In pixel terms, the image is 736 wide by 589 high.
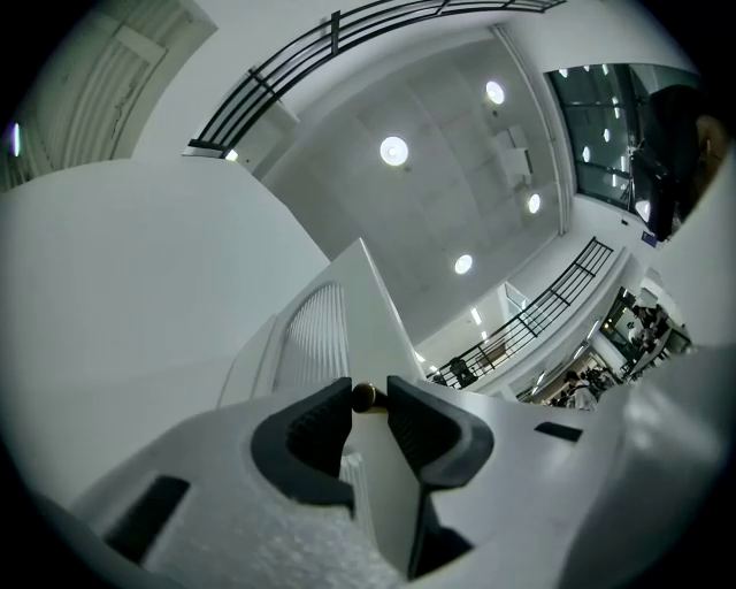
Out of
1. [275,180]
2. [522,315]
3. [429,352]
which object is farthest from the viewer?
[429,352]

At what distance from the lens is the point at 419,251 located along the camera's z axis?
522.4cm

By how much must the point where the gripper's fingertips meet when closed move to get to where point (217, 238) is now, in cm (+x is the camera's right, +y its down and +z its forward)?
(-75.5, -32.4, 56.5)

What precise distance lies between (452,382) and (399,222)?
16.721 ft

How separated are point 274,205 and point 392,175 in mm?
3549

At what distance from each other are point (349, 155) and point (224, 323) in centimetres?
461.7

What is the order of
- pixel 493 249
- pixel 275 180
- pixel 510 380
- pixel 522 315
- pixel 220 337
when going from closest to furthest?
pixel 220 337 → pixel 510 380 → pixel 275 180 → pixel 522 315 → pixel 493 249

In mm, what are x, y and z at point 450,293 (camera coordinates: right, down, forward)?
(3004, 23, 6103)

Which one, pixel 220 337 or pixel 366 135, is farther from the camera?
pixel 366 135

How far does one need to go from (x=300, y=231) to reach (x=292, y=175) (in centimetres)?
323.4

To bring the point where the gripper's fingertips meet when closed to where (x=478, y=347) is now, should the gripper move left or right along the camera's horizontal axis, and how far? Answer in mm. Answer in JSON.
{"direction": "right", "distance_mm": 3151}

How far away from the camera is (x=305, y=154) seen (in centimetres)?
340.4

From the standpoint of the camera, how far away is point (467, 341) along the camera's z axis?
23.432ft

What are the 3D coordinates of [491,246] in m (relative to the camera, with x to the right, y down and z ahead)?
(4.288, -1.637, 5.251)

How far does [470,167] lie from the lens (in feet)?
12.622

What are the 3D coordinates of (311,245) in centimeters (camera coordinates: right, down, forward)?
(-60.8, -49.9, 172.5)

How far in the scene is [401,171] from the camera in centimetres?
388.7

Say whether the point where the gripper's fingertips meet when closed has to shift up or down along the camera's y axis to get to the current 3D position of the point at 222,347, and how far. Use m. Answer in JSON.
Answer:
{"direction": "down", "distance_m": 0.121}

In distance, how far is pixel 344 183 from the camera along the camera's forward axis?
3965mm

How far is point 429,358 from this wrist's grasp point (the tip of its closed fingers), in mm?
8265

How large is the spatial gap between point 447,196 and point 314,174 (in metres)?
3.653

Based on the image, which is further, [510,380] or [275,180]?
[275,180]

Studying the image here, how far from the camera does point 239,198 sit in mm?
1044

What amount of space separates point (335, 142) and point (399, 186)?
6.444 feet

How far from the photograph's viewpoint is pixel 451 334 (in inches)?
264.98

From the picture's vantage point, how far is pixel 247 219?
0.998 metres

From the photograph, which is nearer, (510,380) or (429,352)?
(510,380)
